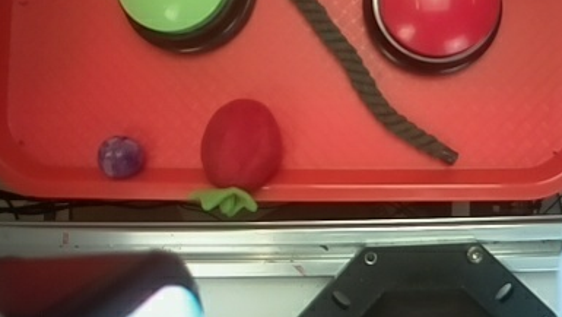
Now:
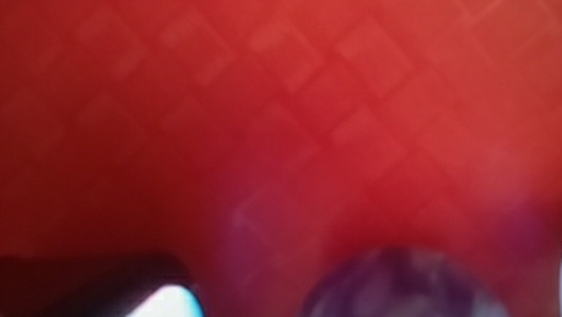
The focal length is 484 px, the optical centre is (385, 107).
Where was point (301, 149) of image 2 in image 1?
[108, 121]
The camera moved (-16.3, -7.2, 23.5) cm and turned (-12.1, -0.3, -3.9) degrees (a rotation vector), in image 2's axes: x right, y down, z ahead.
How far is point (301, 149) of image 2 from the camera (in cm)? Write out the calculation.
Match in image 1: (108, 121)
Lens distortion: too large to triangulate
Estimated depth ≈ 6.3 cm
